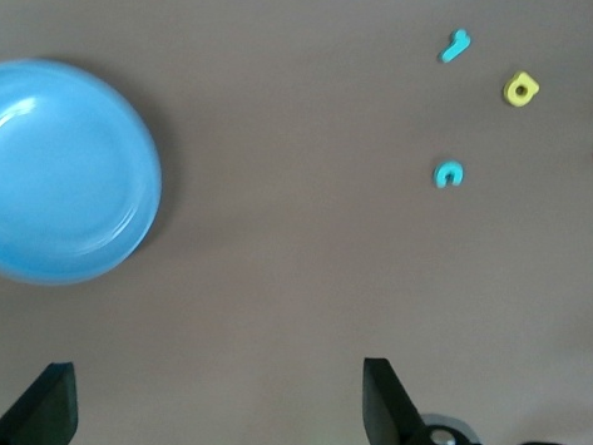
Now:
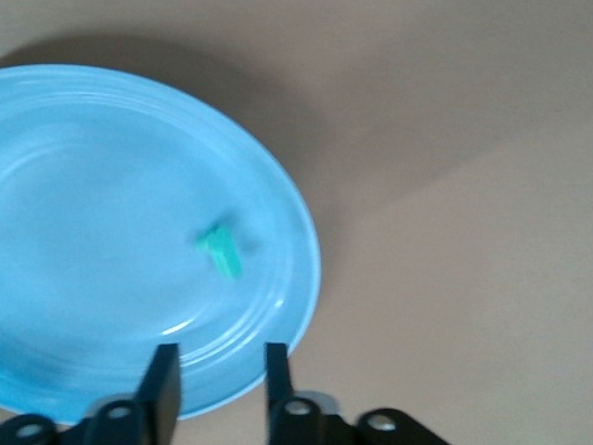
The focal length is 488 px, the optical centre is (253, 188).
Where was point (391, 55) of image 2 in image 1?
[211, 103]
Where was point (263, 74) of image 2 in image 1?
[151, 98]
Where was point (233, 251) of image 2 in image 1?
[119, 185]
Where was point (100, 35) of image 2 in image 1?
[79, 62]
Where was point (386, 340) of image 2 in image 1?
[197, 267]
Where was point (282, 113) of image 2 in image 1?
[157, 119]
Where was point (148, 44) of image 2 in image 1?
[100, 71]
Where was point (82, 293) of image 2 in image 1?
[31, 192]
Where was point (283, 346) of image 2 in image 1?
on the gripper
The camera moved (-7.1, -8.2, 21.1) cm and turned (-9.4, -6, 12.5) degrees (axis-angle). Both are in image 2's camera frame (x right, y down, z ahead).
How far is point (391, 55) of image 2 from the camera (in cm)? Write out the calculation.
In image 1: (211, 103)
Lens distortion: small
Corrected for the turn = (211, 103) rotated by (9.4, 6, -12.5) degrees = (234, 25)
Parallax in x = 234 − 391 = -157 px
Pixels from centre = 234 − 253 = -19 px
Depth = (focal length × move right − pixels from centre × move ahead) / parallax = (488 × (-7.1) − (-19) × 21.1) / (-157) = (-3464.8 − (-400.9)) / (-157) = -3063.9 / (-157) = 19.5 cm
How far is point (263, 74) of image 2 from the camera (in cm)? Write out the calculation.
In image 1: (151, 98)
Lens distortion: small
Corrected for the turn = (151, 98) rotated by (9.4, 6, -12.5) degrees = (174, 35)
Parallax in x = 174 − 263 = -89 px
Pixels from centre = 174 − 253 = -79 px
Depth = (focal length × move right − pixels from centre × move ahead) / parallax = (488 × (-7.1) − (-79) × 21.1) / (-89) = (-3464.8 − (-1666.9)) / (-89) = -1797.9 / (-89) = 20.2 cm
